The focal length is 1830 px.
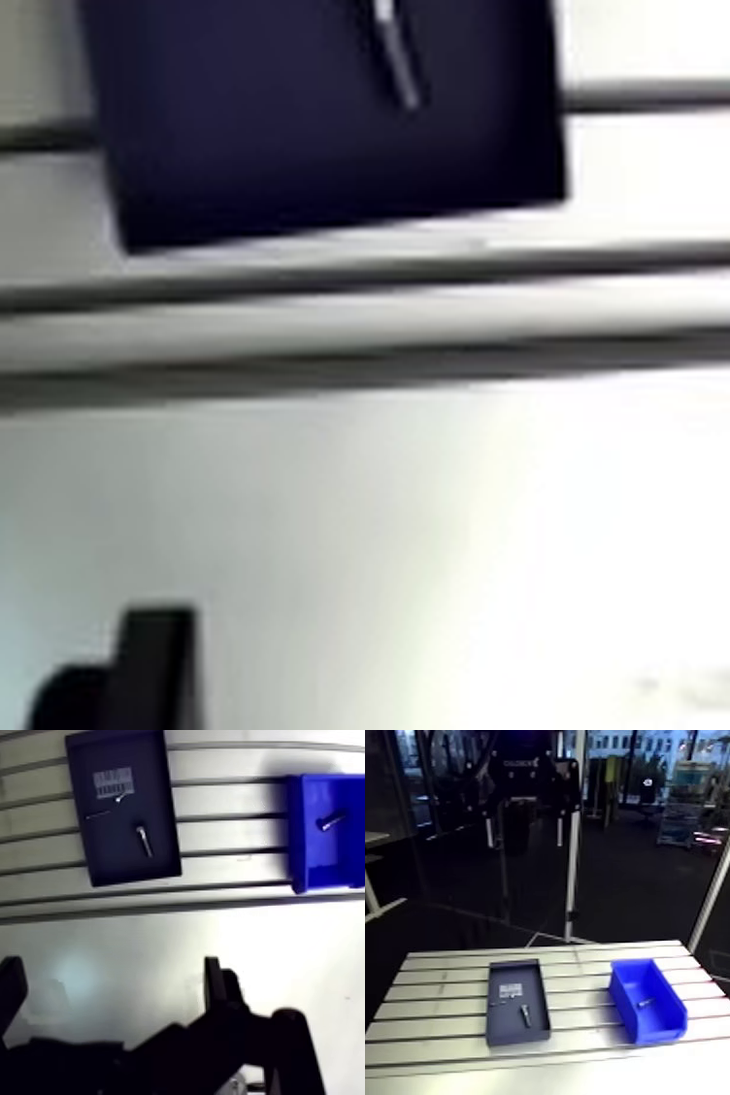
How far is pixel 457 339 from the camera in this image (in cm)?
54.7

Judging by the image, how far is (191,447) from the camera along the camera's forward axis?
1.789ft

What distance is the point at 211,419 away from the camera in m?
0.541

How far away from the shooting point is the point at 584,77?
0.514m

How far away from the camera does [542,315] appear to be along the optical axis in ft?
1.785

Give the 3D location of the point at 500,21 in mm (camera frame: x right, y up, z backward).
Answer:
(38, 96, -501)

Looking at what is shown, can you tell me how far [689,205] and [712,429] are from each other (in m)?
0.069

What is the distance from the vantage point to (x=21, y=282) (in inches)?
20.97

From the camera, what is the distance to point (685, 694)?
1.915 feet

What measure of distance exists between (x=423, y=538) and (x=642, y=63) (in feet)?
0.521

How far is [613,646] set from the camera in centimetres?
57.7

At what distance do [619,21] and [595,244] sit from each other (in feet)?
0.221

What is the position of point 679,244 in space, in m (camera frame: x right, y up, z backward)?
(0.095, 0.037, -0.543)

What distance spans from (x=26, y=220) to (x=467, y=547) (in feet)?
0.548

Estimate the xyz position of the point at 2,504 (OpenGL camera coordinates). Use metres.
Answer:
(-0.111, -0.043, -0.550)

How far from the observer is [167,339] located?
543 mm

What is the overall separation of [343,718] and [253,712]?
2.9cm
